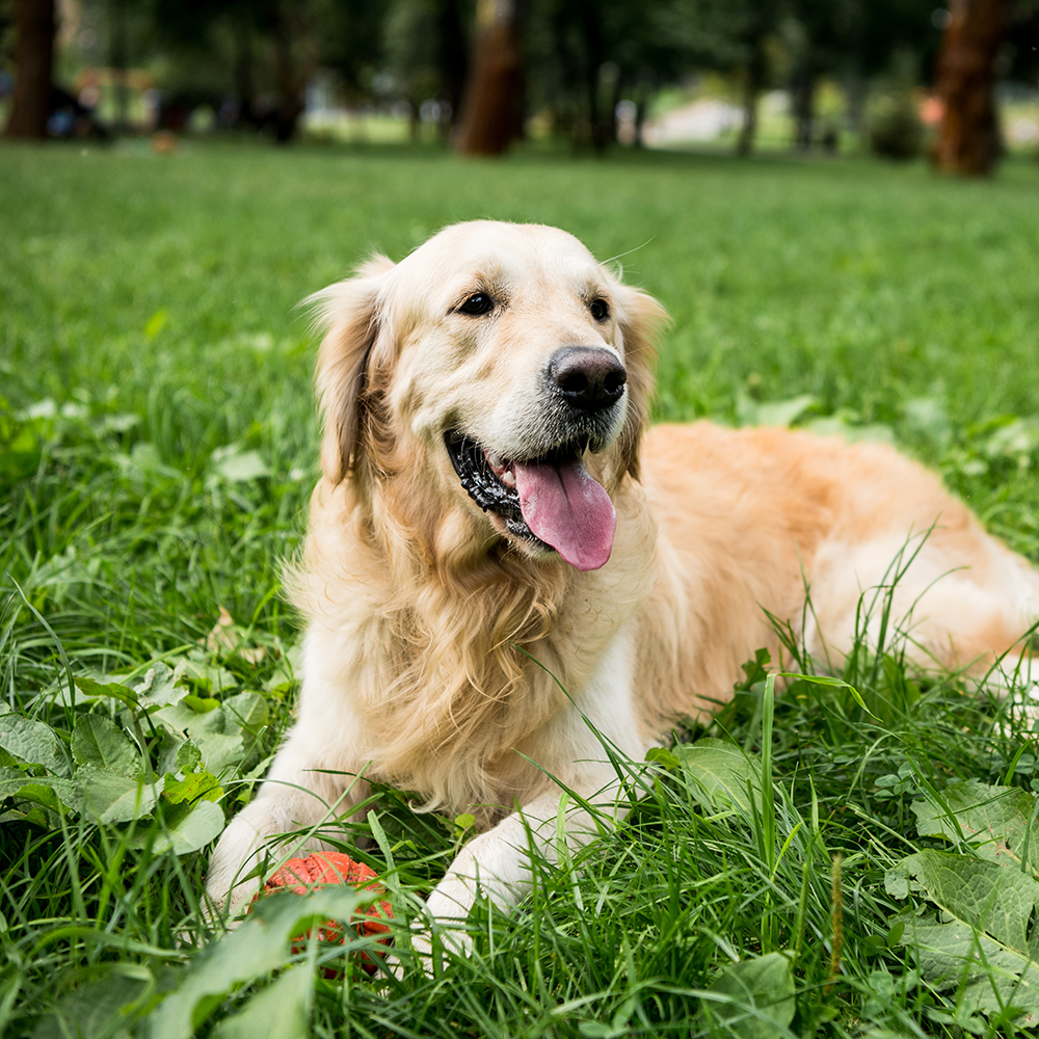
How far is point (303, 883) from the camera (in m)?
0.642
